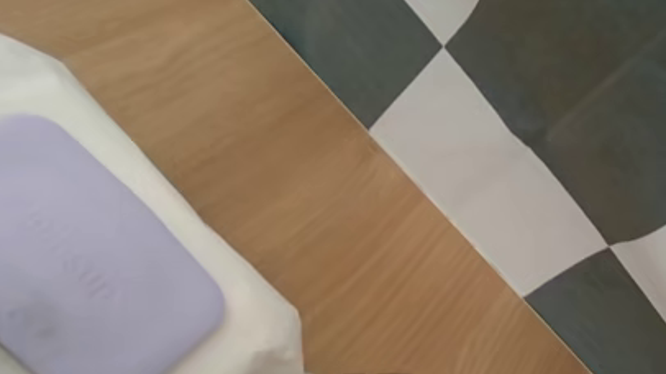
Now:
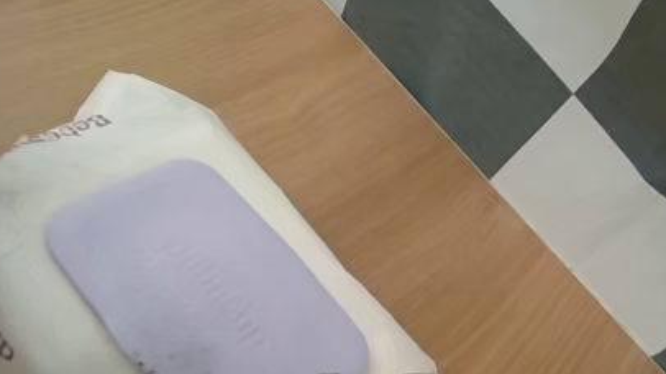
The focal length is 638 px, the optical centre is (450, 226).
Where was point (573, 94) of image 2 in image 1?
[443, 46]
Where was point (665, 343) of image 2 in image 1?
[534, 285]
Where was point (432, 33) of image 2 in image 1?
out of view
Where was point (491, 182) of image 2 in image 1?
[369, 133]
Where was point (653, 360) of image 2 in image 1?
[524, 300]
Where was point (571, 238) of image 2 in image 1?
[447, 187]
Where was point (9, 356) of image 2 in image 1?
out of view
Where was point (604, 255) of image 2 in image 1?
[477, 202]
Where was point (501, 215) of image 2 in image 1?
[379, 165]
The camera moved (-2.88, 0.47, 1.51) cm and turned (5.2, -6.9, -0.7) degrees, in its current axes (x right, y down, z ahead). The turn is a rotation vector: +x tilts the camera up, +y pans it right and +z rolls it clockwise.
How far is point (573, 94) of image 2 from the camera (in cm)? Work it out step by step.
In image 1: (443, 46)
Lens distortion: small
Without the rotation = (443, 46) rotated by (-5.2, 6.9, 0.7) degrees = (521, 107)
Parallax in x = 521 - 573 = -52 px
Pixels from centre = 521 - 450 = 71 px
Depth = (focal length * move right - pixels from centre * move ahead) / parallax = (638 * (-2.88) - 71 * 1.51) / (-52) = (-1837.44 - 107.21) / (-52) = -1944.65 / (-52) = 37.4 cm
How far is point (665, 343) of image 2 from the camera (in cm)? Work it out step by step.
In image 1: (534, 285)
Lens distortion: small
Without the rotation = (534, 285) rotated by (-5.2, 6.9, 0.7) degrees = (614, 348)
Parallax in x = 614 - 665 = -51 px
Pixels from centre = 614 - 450 = 164 px
Depth = (focal length * move right - pixels from centre * move ahead) / parallax = (638 * (-2.88) - 164 * 1.51) / (-51) = (-1837.44 - 247.64) / (-51) = -2085.08 / (-51) = 40.9 cm
